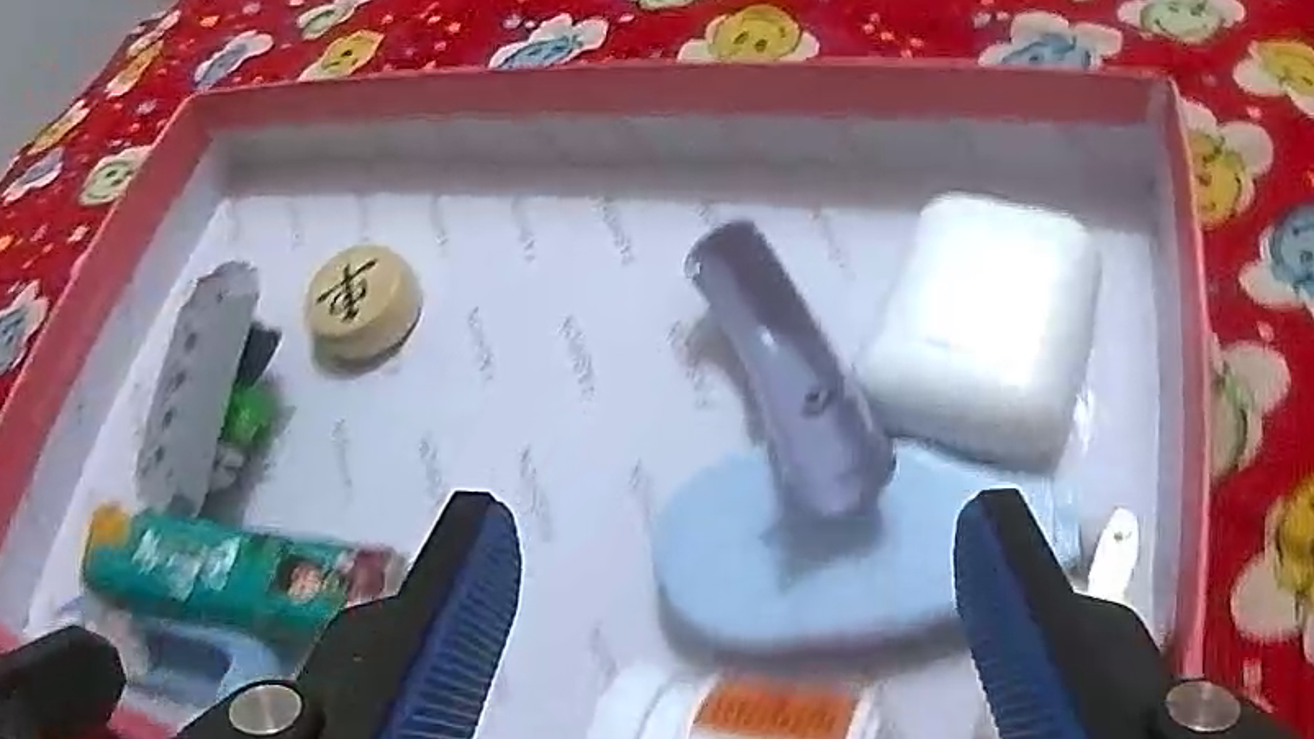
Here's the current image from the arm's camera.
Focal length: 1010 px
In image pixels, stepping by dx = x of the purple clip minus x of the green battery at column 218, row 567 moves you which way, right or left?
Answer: right
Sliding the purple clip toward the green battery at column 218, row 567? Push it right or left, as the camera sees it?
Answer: left
